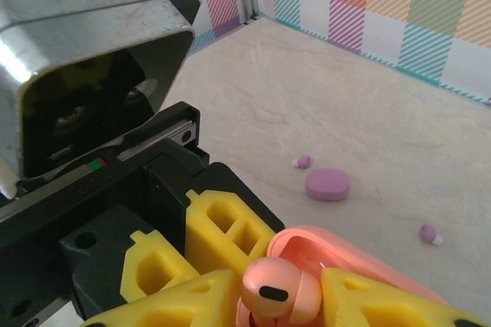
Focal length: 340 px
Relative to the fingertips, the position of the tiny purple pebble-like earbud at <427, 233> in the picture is higher.
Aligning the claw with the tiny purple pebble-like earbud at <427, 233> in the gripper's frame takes 0.18m right and 0.18m down.
